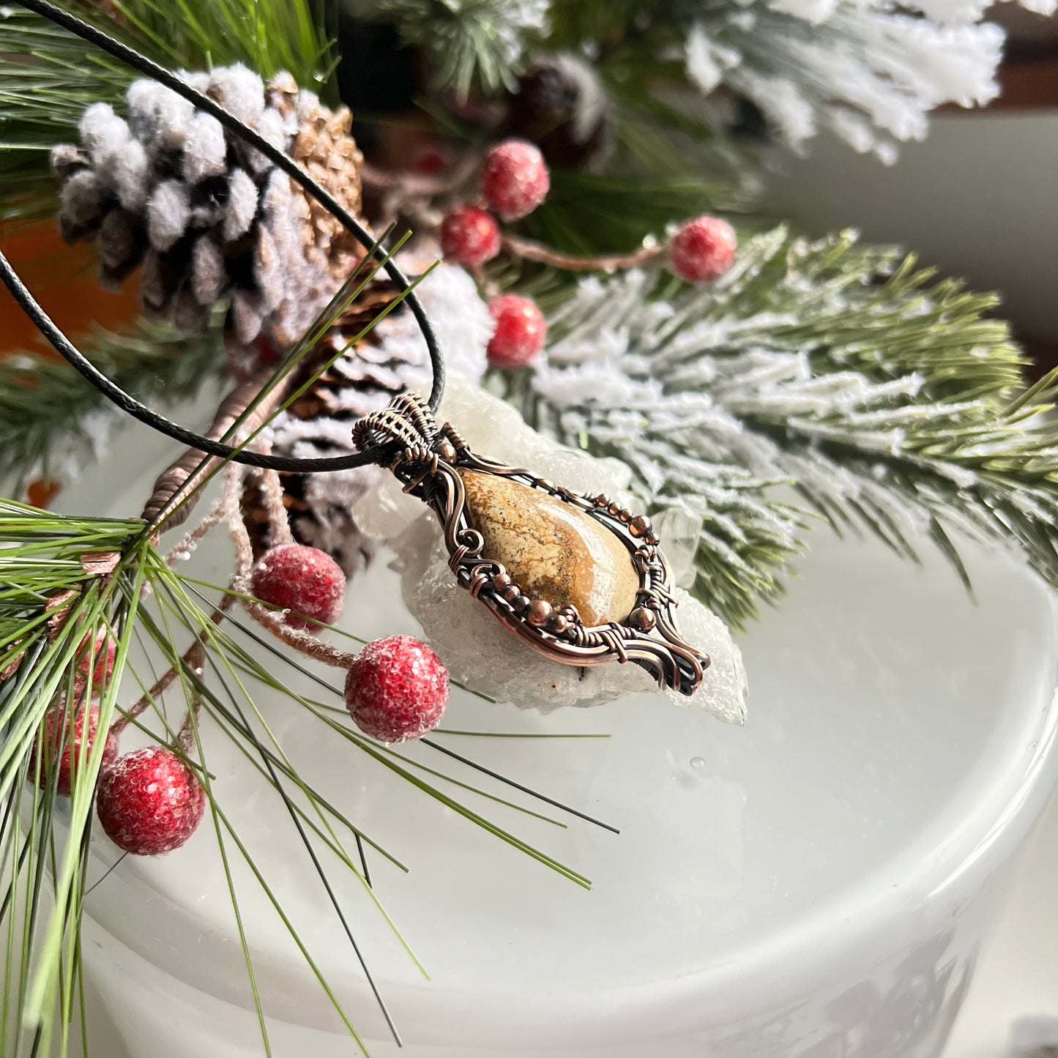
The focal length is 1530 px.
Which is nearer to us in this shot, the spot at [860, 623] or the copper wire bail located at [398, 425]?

the copper wire bail located at [398, 425]

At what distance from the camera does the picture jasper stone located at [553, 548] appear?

approx. 20.0 cm

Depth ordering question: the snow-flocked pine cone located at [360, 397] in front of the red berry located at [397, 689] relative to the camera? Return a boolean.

false

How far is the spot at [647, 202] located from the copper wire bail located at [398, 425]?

approx. 11.6 cm

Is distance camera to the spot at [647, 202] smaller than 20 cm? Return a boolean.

false

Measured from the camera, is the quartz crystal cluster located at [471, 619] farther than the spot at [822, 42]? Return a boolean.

false

